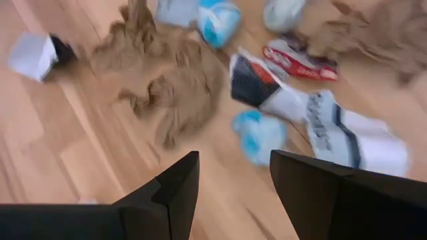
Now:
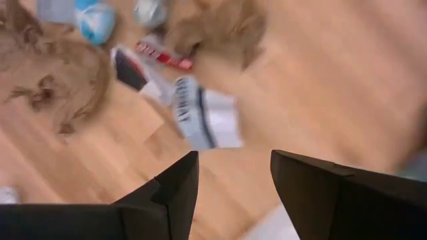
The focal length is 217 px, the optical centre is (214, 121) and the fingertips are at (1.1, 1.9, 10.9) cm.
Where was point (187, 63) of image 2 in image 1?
[332, 73]
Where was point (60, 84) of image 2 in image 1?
[169, 90]
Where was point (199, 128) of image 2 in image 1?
[348, 160]
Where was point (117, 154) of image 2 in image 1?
[219, 179]
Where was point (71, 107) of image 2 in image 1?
[179, 116]
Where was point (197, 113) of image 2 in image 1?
[343, 138]
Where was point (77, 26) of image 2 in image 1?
[197, 27]
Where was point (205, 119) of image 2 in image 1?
[355, 147]
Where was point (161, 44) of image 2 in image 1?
[294, 49]
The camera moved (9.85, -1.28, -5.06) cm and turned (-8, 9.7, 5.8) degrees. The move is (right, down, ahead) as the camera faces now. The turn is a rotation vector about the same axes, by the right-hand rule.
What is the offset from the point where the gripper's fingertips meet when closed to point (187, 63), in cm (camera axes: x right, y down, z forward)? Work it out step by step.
In image 1: (332, 73)
Lens distortion: small
Corrected for the turn = (332, 73) rotated by (8, -9.7, -5.8) degrees = (285, 35)
Shift in x = 285 − 187 = 98 px
Pixels from centre = 285 − 214 = 71 px
Depth = (focal length × move right − pixels from centre × move ahead) / shift = (217 × 9.85 − 71 × (-5.06)) / 98 = (2137.45 − (-359.26)) / 98 = 2496.71 / 98 = 25.5 cm
Right of the camera = (x − centre x) × depth / focal length = (187 − 214) × 25.5 / 217 = -3.2 cm
Down from the camera = (y − centre y) × depth / focal length = (63 − 121) × 25.5 / 217 = -6.8 cm
From the fingertips = (right, down, depth) − fingertips = (-3.2, -6.8, 25.5) − (1.1, 1.9, 10.9) = (-4.3, -8.7, 14.6) cm
Between the fingers? no
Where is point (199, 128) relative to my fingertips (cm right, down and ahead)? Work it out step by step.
In image 1: (348, 160)
Lens distortion: small
Corrected for the turn = (348, 160) rotated by (8, -9.7, -5.8) degrees = (302, 117)
Shift in x = 302 − 199 = 103 px
Pixels from centre = 302 − 214 = 88 px
Depth = (focal length × move right − pixels from centre × move ahead) / shift = (217 × 9.85 − 88 × (-5.06)) / 103 = (2137.45 − (-445.28)) / 103 = 2582.73 / 103 = 25.1 cm
Right of the camera = (x − centre x) × depth / focal length = (199 − 214) × 25.1 / 217 = -1.7 cm
Down from the camera = (y − centre y) × depth / focal length = (128 − 121) × 25.1 / 217 = 0.8 cm
From the fingertips = (right, down, depth) − fingertips = (-1.7, 0.8, 25.1) − (1.1, 1.9, 10.9) = (-2.8, -1.1, 14.2) cm
Between the fingers? no
